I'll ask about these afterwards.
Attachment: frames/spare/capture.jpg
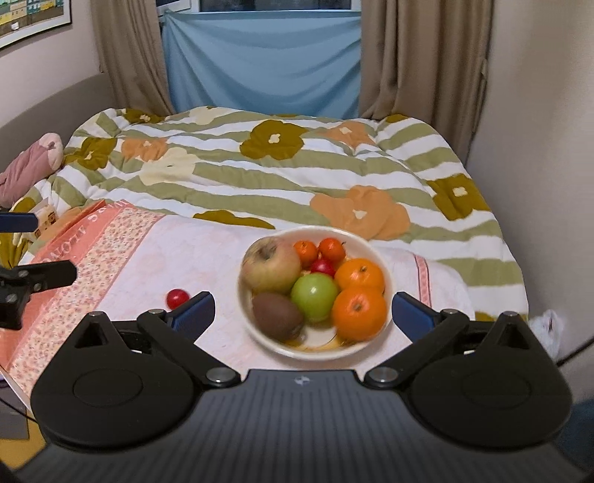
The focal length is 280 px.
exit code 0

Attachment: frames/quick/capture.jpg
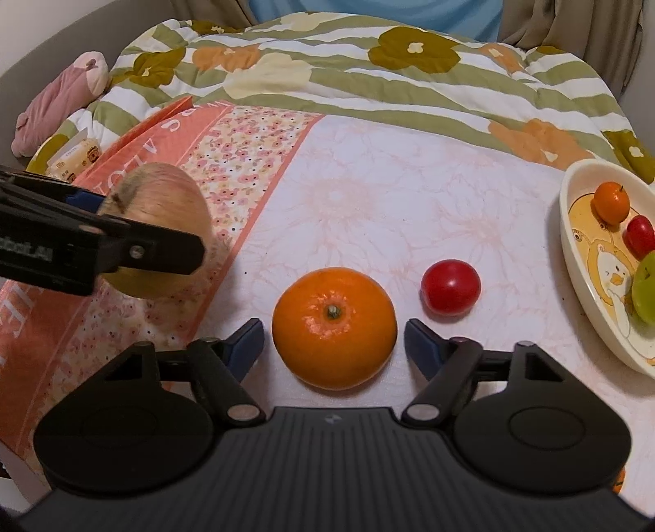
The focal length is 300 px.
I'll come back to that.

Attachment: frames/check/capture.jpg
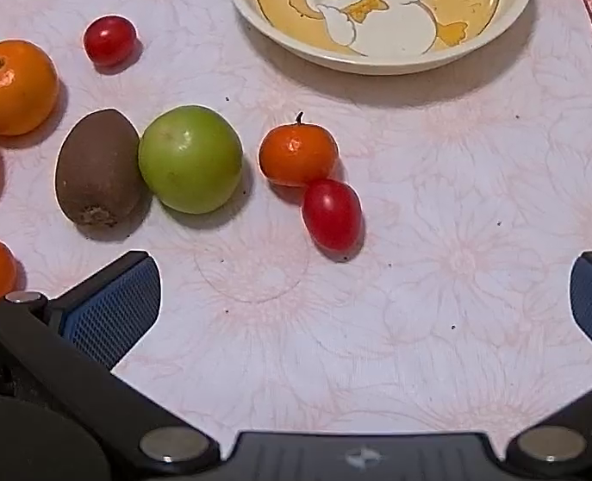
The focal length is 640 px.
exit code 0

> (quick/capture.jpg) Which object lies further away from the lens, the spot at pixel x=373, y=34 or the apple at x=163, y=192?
the spot at pixel x=373, y=34
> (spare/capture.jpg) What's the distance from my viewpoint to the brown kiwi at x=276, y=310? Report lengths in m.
~0.288 metres
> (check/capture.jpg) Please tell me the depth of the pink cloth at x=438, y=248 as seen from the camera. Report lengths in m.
~0.326 metres
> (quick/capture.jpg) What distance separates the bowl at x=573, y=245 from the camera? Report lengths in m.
~0.145 metres
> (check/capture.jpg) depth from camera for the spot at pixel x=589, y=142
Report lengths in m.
~0.344 metres
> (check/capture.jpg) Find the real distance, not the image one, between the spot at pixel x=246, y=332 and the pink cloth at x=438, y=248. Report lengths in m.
~0.106 metres
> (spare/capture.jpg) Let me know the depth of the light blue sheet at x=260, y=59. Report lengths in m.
~1.327 metres
